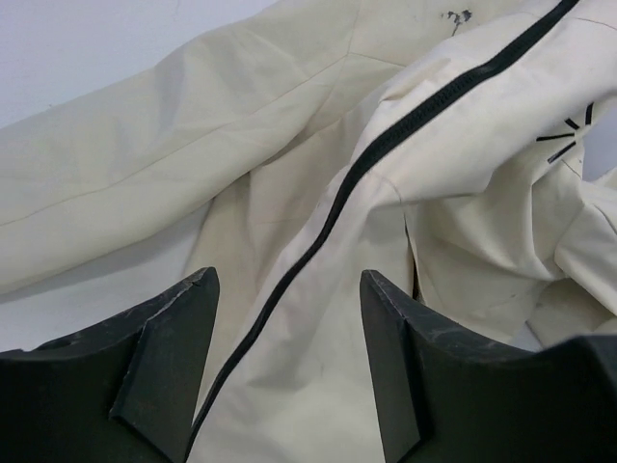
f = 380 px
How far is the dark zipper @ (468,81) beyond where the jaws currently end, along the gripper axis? 10.9 cm
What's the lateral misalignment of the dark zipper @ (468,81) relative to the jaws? right 9.4 cm
